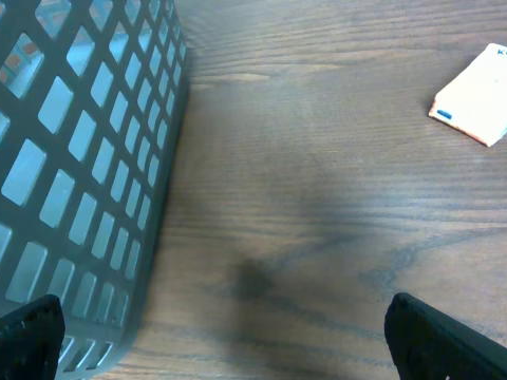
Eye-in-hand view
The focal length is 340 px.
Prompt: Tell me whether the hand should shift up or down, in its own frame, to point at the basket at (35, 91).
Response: Up.

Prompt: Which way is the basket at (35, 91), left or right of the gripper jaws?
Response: Left.

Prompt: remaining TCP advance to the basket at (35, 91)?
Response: Approximately 0.069 m.

